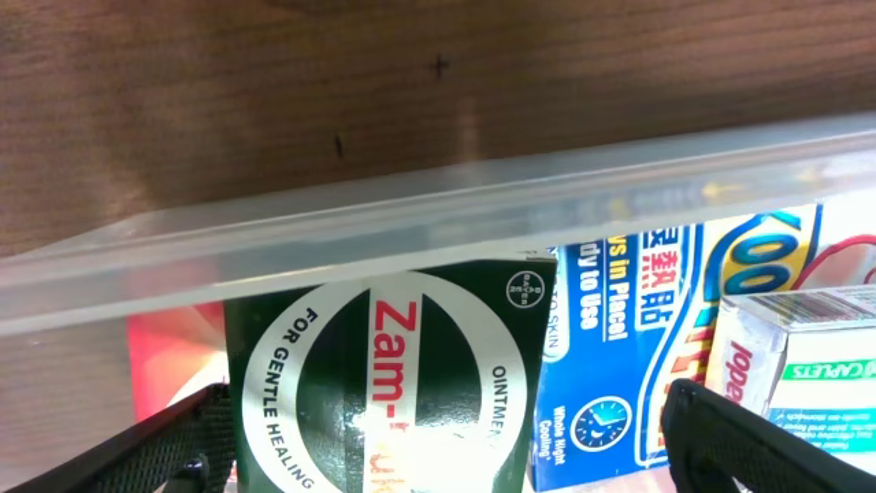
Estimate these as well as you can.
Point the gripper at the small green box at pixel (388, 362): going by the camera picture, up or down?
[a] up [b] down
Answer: [a]
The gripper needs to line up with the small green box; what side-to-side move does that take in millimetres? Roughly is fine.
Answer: 9 mm to the left.
